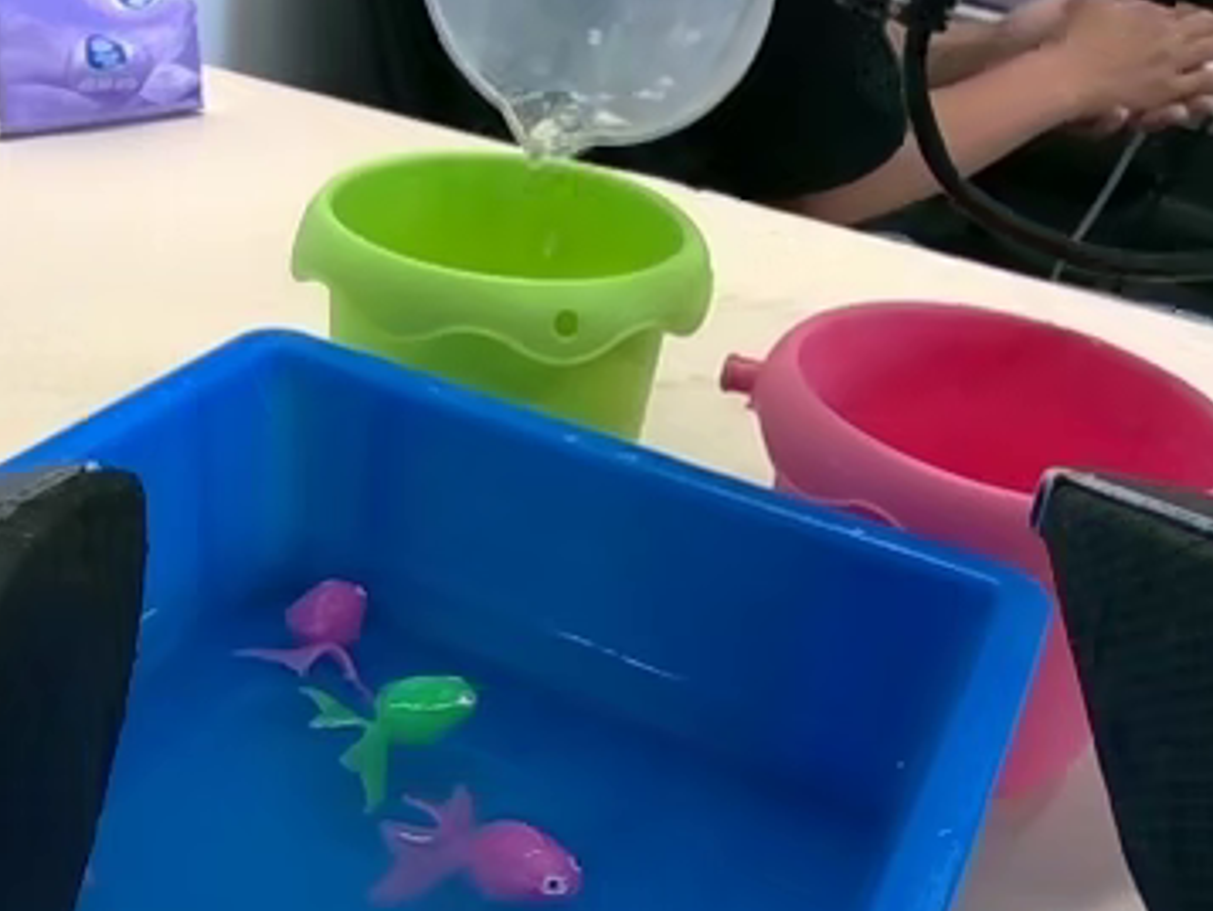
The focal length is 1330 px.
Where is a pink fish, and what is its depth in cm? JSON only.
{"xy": [518, 868], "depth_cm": 26.6}
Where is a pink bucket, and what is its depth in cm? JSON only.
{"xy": [919, 419], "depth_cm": 35.2}
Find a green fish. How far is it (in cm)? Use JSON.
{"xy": [412, 708], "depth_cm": 29.1}
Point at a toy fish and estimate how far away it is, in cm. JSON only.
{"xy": [324, 616], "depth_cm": 32.4}
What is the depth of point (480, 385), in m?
0.34
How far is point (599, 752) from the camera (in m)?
0.30
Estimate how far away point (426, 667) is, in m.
0.32
